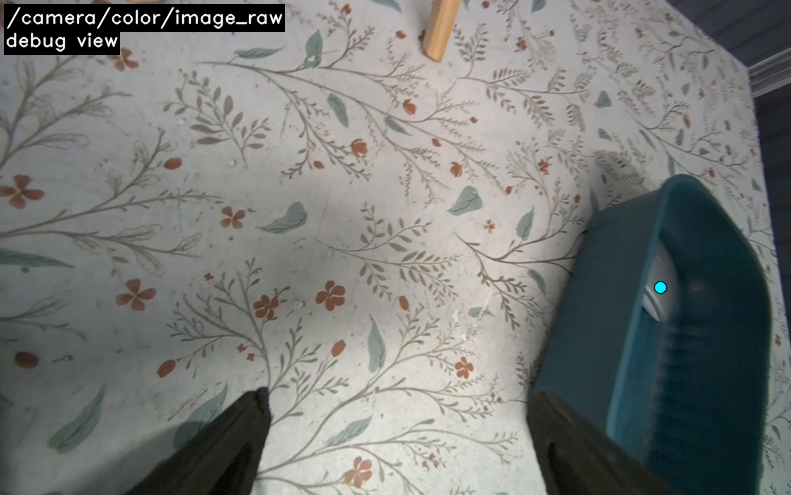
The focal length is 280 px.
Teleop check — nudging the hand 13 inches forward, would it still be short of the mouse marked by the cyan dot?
no
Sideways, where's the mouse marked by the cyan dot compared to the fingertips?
9.4 inches to the right
